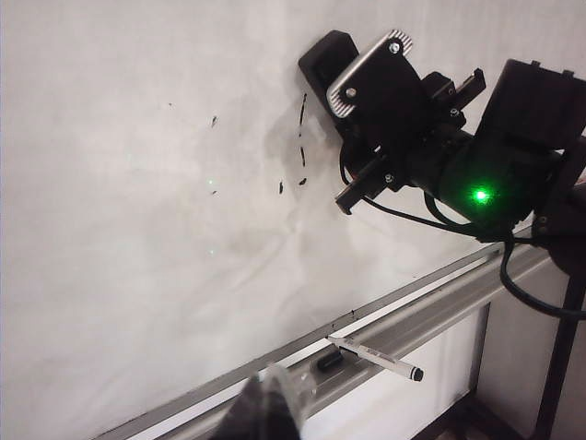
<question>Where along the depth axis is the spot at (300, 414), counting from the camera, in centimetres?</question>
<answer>46.8 cm</answer>
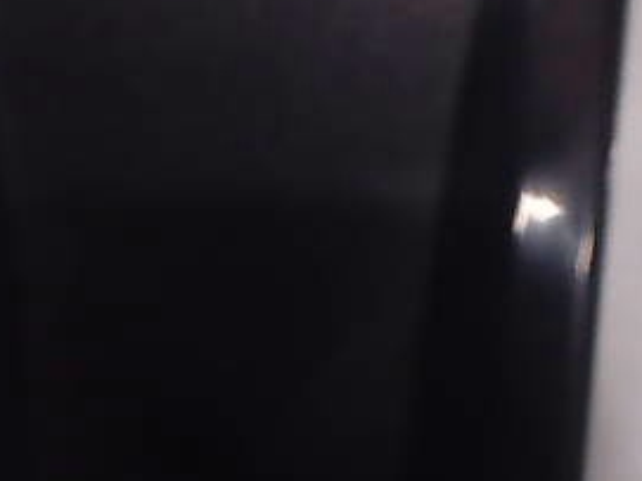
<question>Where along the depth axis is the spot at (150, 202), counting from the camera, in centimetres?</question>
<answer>7.4 cm</answer>
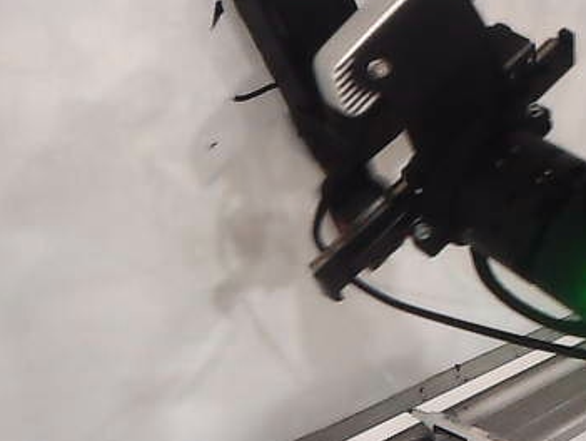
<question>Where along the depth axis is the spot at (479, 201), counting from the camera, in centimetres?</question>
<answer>30.6 cm</answer>
